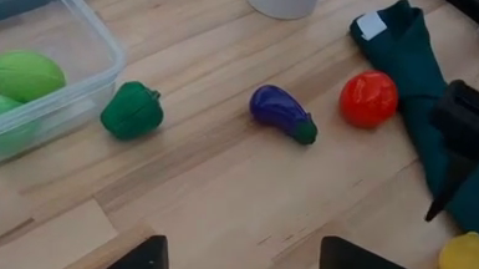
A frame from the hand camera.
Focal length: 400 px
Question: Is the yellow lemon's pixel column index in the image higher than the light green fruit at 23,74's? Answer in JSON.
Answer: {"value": "yes"}

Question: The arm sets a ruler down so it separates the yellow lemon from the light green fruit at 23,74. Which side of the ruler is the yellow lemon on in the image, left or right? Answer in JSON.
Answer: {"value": "right"}

